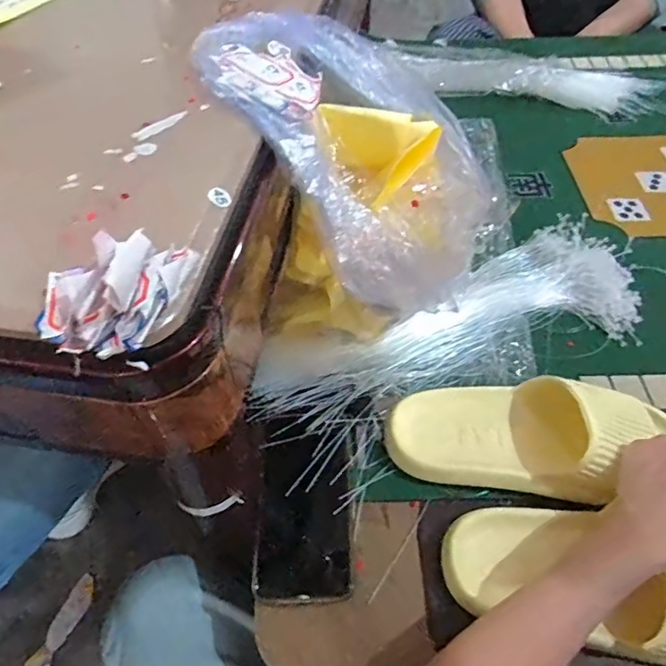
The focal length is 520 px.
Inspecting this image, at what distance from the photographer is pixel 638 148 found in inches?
30.74

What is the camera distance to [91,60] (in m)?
0.38

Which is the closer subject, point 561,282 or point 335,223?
point 335,223

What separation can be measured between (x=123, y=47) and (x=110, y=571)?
0.83 meters

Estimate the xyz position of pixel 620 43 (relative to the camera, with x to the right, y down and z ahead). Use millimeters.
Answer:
(569, -574, 1028)

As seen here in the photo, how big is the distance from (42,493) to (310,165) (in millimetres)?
329

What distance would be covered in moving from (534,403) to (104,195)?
15.13 inches

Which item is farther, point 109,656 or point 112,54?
point 109,656

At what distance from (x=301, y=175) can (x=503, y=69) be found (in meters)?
0.65

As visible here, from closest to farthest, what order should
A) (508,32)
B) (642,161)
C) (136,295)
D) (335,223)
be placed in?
(136,295) → (335,223) → (642,161) → (508,32)

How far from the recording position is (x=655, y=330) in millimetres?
638

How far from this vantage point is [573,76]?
0.81 metres

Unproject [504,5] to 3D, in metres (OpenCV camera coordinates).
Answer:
(0.379, -0.722, 1.143)

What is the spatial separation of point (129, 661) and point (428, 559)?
26.5cm

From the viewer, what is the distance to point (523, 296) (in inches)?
22.14

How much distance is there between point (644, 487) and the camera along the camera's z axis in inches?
13.82

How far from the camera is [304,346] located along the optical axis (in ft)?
1.67

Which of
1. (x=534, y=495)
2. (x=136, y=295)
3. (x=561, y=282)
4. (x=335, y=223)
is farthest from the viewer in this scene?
(x=561, y=282)

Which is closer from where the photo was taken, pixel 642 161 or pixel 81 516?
pixel 642 161

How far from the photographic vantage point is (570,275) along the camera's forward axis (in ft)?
1.85

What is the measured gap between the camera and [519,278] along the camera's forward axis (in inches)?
22.51

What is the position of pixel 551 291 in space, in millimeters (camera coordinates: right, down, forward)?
(237, -45, 563)

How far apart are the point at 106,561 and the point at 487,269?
31.42 inches
